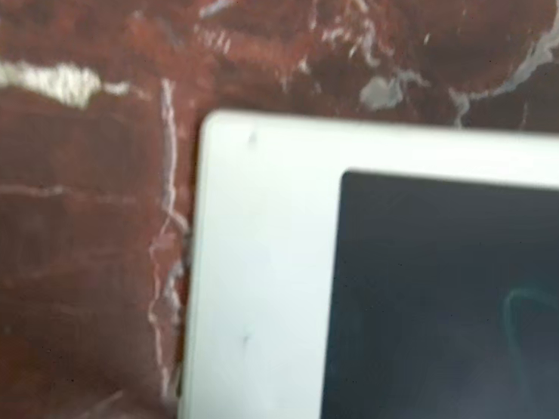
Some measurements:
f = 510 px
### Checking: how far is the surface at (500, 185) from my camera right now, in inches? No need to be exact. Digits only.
4

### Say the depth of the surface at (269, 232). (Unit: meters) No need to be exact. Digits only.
0.10

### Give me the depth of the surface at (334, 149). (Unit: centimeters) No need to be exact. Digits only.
10

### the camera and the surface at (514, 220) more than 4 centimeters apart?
Yes

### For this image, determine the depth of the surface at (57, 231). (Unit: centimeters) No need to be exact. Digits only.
9

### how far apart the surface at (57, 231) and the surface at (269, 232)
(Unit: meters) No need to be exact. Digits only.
0.04

